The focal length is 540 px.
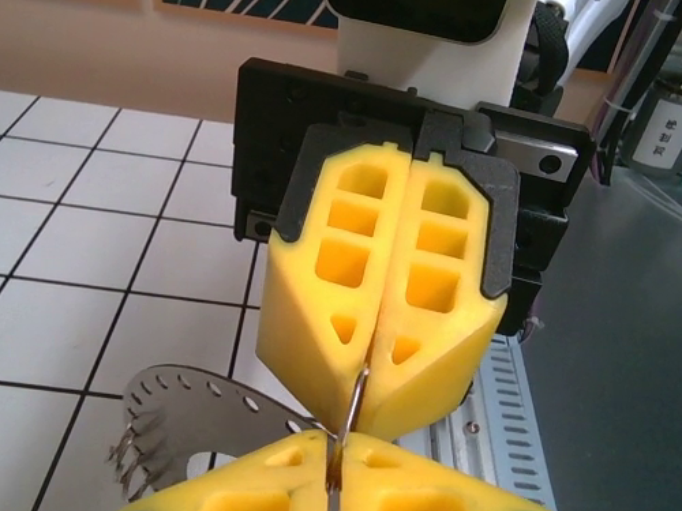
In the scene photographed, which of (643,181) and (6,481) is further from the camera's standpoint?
(643,181)

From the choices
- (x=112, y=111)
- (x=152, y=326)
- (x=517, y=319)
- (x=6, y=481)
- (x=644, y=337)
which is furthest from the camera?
(x=112, y=111)

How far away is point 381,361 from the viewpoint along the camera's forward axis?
9.9cm

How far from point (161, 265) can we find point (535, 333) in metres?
0.341

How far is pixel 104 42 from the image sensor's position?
2.188 feet

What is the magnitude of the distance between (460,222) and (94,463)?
0.326 meters

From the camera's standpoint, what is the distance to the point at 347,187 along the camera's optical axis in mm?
126

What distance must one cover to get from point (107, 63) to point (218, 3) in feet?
0.560

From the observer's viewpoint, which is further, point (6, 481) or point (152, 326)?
point (152, 326)

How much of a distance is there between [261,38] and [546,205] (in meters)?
0.581

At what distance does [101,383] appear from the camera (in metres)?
0.385

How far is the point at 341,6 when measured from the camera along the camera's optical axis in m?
0.133

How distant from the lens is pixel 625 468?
40.2 centimetres

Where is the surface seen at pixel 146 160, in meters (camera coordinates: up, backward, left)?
(0.105, -0.587, 0.214)

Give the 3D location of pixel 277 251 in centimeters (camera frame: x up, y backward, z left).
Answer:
(0.1, -10.9, 1.3)

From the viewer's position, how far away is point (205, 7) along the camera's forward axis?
2.097ft

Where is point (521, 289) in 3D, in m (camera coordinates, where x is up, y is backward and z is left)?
(-0.010, -0.165, -0.055)

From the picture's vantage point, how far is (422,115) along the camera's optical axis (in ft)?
0.469

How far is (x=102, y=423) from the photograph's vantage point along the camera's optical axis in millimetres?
364

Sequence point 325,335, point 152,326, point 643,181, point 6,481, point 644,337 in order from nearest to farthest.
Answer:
point 325,335
point 6,481
point 152,326
point 644,337
point 643,181

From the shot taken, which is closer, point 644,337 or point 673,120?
point 644,337

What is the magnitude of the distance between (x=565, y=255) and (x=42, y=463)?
50.8 centimetres

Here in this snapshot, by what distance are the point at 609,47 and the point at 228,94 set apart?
47.5 cm
